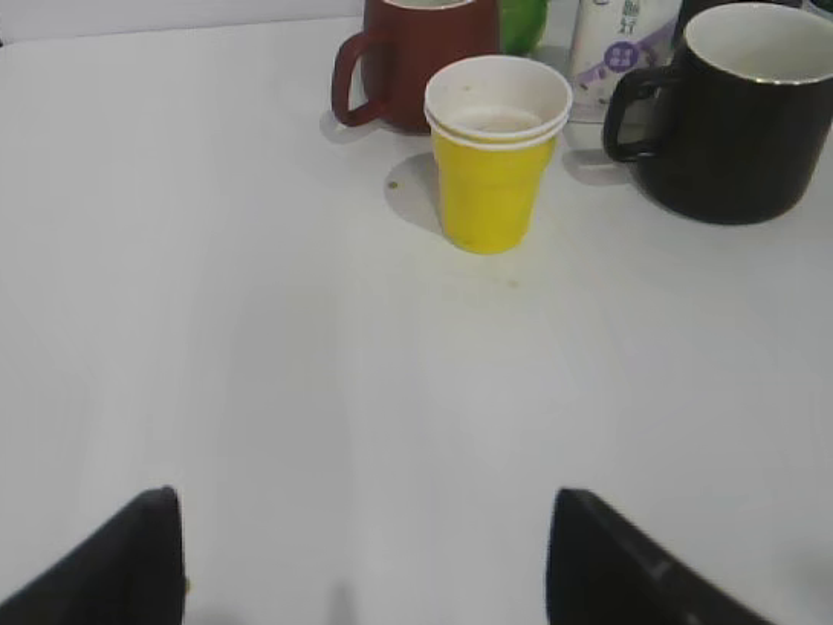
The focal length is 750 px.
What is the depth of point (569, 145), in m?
0.470
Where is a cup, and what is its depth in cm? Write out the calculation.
Location: (729, 152)
Edge pixels: (631, 72), (822, 141)
Span in pixels = √((822 − 631)² + (141 − 72)²) = 203 px
Actual span ≈ 9.9 cm
Distance from the camera = focal length × actual span / span in pixels = 750 × 9.9 / 203 = 36.6 cm
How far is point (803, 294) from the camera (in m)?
0.375
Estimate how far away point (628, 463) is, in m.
0.317
